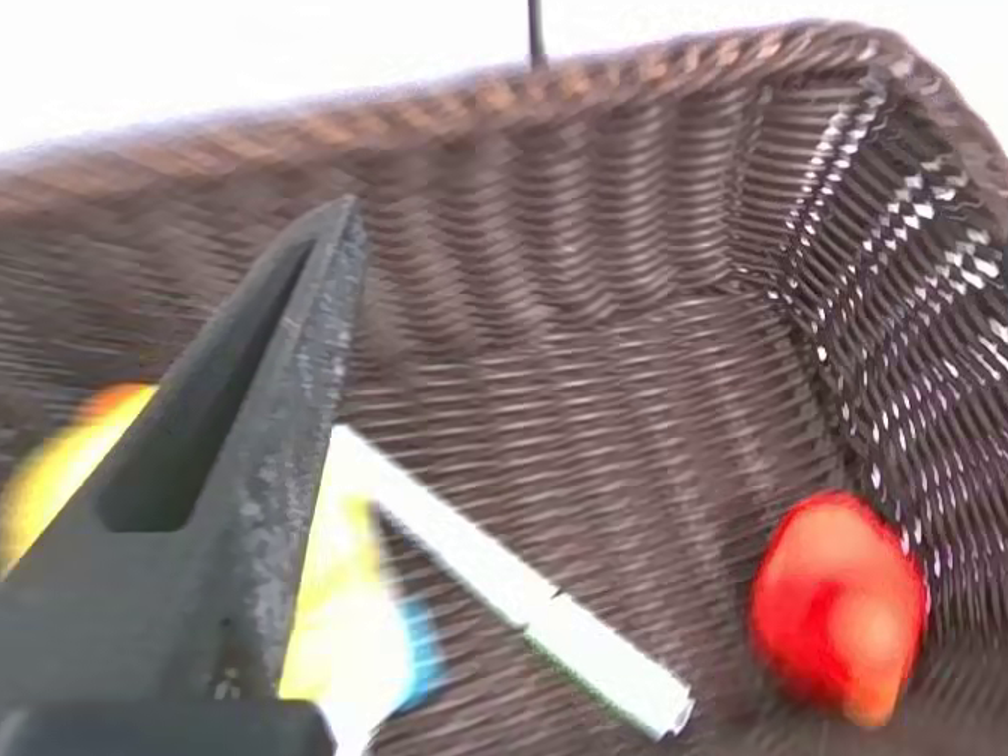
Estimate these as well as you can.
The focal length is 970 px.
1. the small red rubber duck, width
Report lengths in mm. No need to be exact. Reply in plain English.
The estimated width of the small red rubber duck is 47mm.
